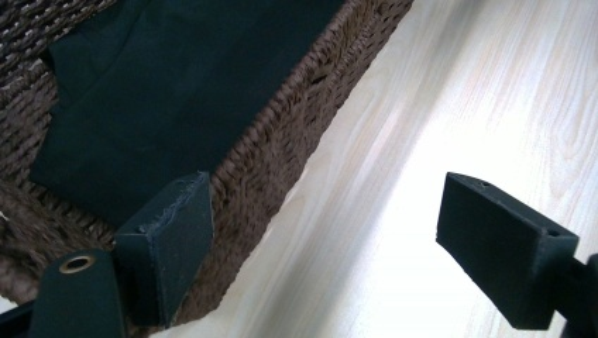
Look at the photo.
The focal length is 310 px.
point (107, 190) depth (cm) = 20.5
point (189, 96) depth (cm) = 21.8
point (325, 54) depth (cm) = 13.7
point (329, 82) depth (cm) = 17.9
point (401, 299) depth (cm) = 20.5
point (213, 140) depth (cm) = 21.0
real distance point (401, 299) to point (213, 140) (cm) = 16.7
